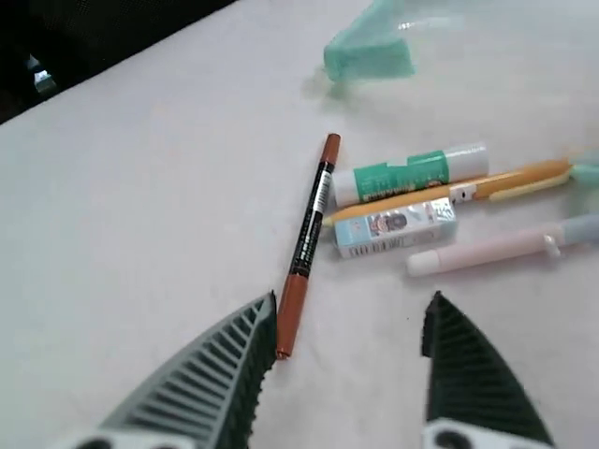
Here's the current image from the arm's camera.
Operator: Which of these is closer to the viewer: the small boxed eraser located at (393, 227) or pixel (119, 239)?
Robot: the small boxed eraser located at (393, 227)
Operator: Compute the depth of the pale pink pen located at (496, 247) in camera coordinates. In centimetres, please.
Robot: 20.7 cm
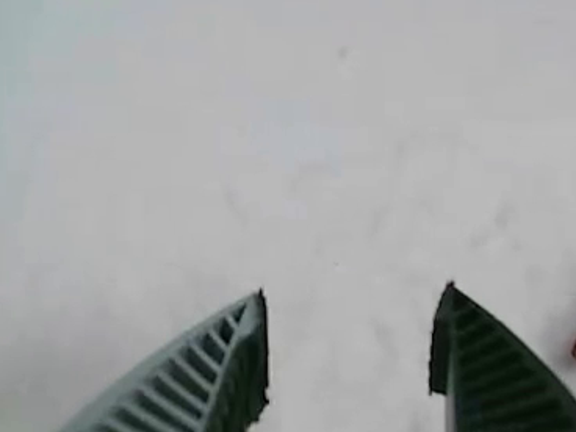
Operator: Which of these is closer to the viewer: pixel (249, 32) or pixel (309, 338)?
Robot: pixel (309, 338)
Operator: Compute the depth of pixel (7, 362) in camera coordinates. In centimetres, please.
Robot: 20.8 cm
